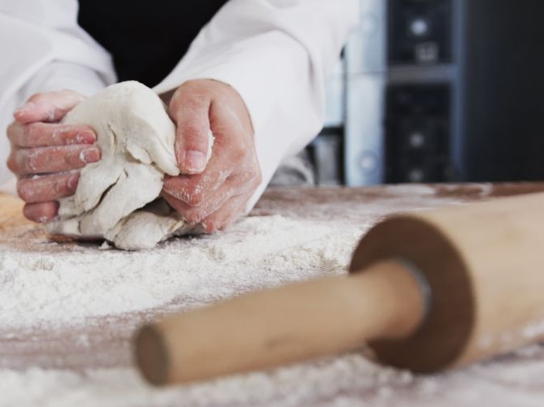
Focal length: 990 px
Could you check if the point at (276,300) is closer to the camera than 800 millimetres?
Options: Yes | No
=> Yes
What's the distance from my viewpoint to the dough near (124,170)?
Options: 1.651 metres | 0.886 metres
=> 0.886 metres
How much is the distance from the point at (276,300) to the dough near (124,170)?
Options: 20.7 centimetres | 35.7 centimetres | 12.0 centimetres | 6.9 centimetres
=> 35.7 centimetres
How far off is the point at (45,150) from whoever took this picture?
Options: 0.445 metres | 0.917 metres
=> 0.917 metres
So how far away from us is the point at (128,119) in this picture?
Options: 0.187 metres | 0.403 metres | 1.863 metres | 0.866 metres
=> 0.866 metres
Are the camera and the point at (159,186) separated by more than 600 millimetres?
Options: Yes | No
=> Yes
